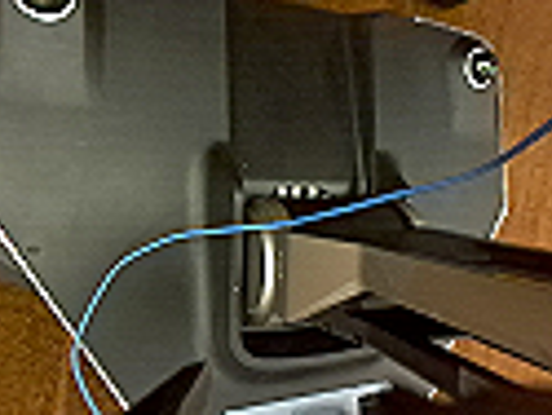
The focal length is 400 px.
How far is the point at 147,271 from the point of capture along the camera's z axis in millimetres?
373

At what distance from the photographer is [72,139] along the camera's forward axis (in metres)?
0.36

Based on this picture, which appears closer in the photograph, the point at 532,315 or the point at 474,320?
the point at 532,315

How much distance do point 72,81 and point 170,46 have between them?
100 millimetres

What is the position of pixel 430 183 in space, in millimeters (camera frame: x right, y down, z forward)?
(201, -32, 528)

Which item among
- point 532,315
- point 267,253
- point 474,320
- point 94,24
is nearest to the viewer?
point 532,315

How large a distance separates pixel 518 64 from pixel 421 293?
40.42 inches

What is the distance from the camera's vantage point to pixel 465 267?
19.6 cm

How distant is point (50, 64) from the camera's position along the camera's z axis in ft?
1.18

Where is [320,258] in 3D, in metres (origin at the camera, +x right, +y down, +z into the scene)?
(0.032, 0.037, 0.296)

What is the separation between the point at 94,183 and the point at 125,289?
103 mm

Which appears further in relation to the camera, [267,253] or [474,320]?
[267,253]

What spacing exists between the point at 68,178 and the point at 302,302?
0.24 meters

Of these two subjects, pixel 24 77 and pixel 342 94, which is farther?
pixel 342 94

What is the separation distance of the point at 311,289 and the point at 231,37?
0.32 m

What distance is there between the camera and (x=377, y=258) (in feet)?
0.82

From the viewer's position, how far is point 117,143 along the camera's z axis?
0.38 metres

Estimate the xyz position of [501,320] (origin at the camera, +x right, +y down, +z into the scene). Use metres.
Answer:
(0.098, 0.049, 0.178)

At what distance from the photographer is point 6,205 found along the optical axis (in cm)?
34.0

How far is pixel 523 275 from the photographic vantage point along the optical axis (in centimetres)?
17.5

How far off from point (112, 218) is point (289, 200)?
0.17 meters

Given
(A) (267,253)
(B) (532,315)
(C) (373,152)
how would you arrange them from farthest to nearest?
(C) (373,152) → (A) (267,253) → (B) (532,315)

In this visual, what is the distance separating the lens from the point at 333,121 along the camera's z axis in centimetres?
51.0
